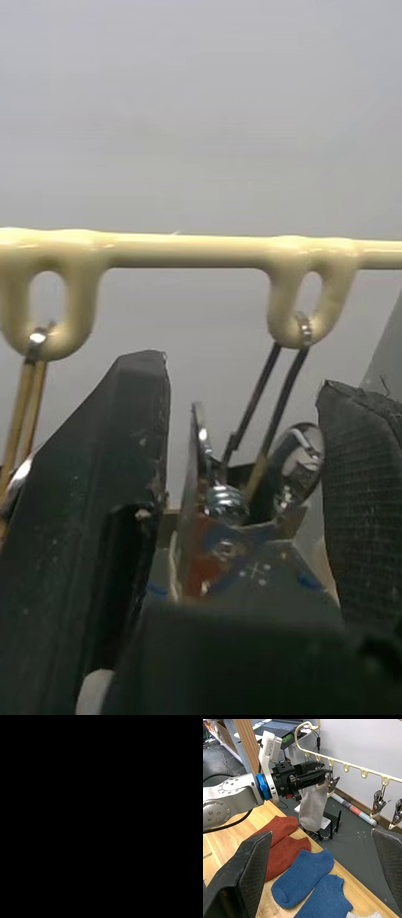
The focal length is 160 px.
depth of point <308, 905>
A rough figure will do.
Point <308, 905> lies at roughly 14 inches from the camera.
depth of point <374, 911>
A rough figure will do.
Point <374, 911> lies at roughly 13 inches from the camera.
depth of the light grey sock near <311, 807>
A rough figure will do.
The light grey sock near <311, 807> lies at roughly 16 inches from the camera.
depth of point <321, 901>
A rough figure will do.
Point <321, 901> lies at roughly 14 inches from the camera.
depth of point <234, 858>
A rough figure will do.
Point <234, 858> lies at roughly 3 inches from the camera.
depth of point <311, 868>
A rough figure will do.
Point <311, 868> lies at roughly 16 inches from the camera.
